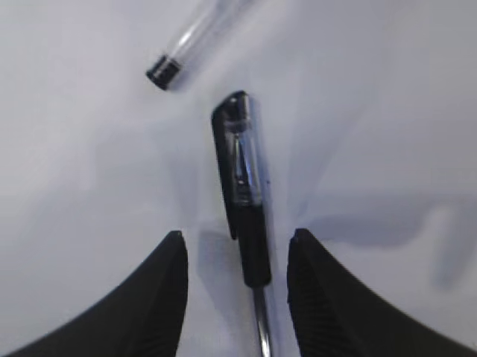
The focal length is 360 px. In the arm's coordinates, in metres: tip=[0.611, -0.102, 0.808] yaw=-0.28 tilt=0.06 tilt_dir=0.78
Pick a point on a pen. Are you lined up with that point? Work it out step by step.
Pen: at (234, 137)
Going straight down, the gripper lands at: (235, 231)
Gap right in the image ≈ 0.000 m
Gap up in the image ≈ 0.032 m
Image right, in the arm's axes = (cos(yaw), sin(yaw)) = (cos(-0.28), sin(-0.28)) = (0.961, -0.276)
Image up, in the arm's axes = (-sin(yaw), cos(yaw)) = (0.276, 0.961)
Move = gap right × image right + gap up × image up = 0.000 × (0.961, -0.276) + 0.032 × (0.276, 0.961) = (0.009, 0.031) m
New position = tip + move = (0.611, -0.102) + (0.009, 0.031) = (0.620, -0.071) m
Length of the move = √(0.009² + 0.031²) = 0.032 m
Lined up (within 0.02 m)? 0.032 ≥ 0.02, so no
